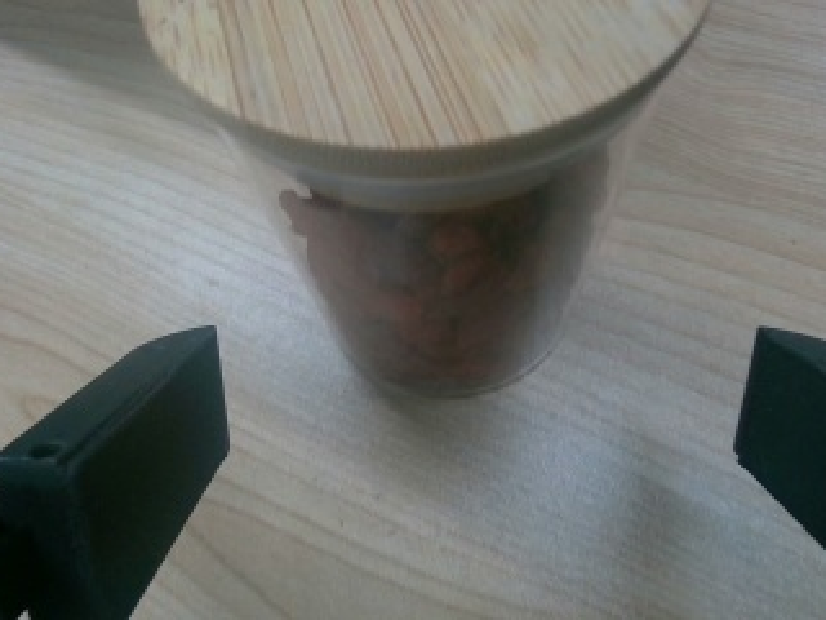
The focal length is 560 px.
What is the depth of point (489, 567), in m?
0.112
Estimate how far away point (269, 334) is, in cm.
13.7
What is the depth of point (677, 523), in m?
0.113
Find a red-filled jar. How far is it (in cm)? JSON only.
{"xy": [432, 122], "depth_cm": 5.2}
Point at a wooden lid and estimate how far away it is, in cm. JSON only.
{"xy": [424, 86], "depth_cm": 5.4}
